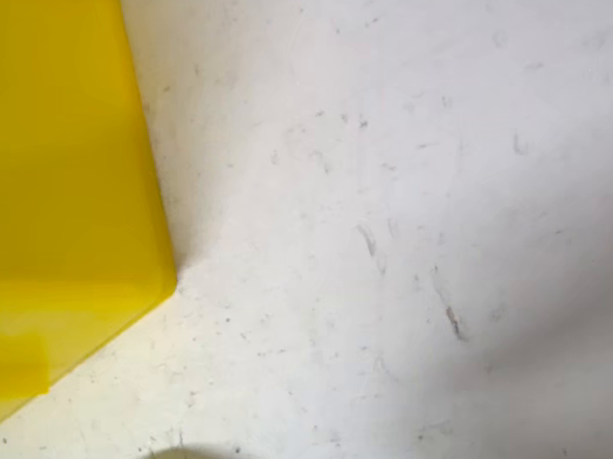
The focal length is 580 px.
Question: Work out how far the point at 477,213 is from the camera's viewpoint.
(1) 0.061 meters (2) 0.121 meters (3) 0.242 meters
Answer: 2

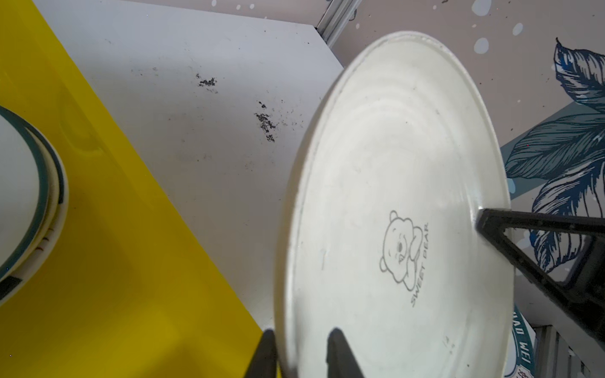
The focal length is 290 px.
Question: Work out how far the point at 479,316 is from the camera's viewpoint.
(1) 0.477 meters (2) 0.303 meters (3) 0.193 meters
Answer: 3

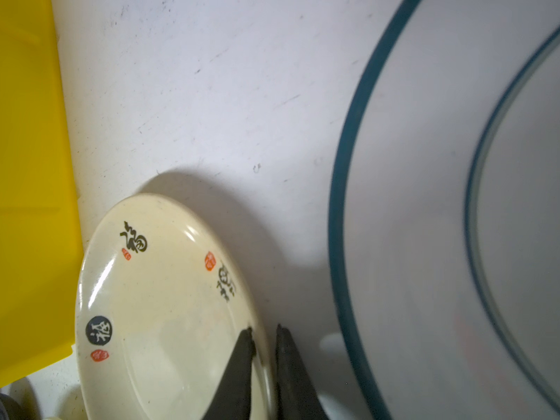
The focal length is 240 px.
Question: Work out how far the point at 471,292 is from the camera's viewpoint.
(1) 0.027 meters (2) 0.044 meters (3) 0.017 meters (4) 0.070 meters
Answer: 4

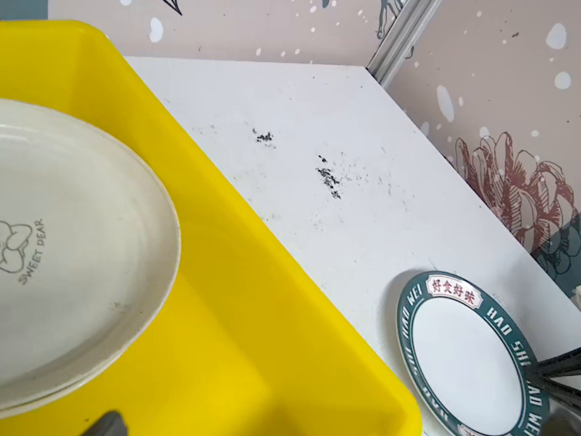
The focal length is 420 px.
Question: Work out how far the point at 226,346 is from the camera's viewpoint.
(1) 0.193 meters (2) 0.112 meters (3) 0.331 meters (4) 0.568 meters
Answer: 3

